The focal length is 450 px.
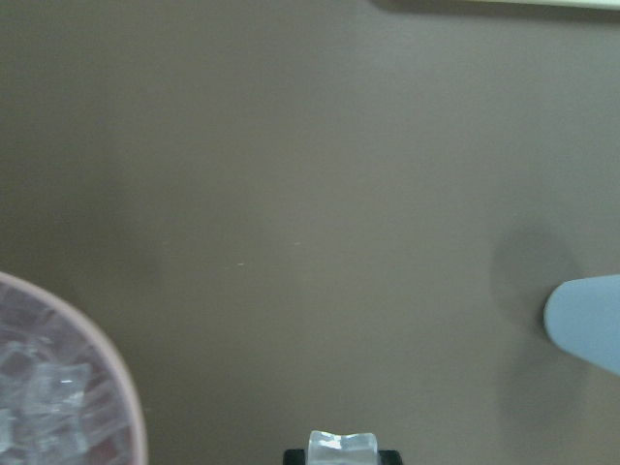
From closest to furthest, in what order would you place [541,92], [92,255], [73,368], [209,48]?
[73,368] < [92,255] < [209,48] < [541,92]

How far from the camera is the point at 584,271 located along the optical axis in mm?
374

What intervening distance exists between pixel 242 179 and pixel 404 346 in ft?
0.56

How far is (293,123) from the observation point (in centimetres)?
32.6

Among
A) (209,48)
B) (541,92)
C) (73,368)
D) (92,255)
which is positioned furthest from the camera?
(541,92)

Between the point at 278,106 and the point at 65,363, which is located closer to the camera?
the point at 65,363

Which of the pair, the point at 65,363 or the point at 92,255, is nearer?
the point at 65,363

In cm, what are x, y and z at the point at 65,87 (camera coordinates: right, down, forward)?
(-16.1, -9.7, 29.5)

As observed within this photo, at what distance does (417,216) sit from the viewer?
343 millimetres

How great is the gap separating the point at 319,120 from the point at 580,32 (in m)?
0.25

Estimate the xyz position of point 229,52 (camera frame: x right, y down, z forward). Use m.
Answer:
(-0.058, -0.129, 0.319)

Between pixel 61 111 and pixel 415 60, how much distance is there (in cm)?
25.6

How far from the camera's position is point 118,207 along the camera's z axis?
11.76 inches

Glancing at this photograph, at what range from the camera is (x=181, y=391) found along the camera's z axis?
30.1 centimetres

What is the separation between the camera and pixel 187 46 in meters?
0.31

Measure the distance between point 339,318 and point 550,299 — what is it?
0.17m

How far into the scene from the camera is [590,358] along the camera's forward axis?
325 millimetres

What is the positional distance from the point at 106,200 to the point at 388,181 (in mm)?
199

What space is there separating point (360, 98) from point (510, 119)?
12.7cm

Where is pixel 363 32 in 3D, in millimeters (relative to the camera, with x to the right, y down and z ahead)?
(40, -154, 342)

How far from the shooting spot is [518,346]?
1.173 ft

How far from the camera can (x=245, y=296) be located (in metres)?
0.31

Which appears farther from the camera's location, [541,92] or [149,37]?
[541,92]
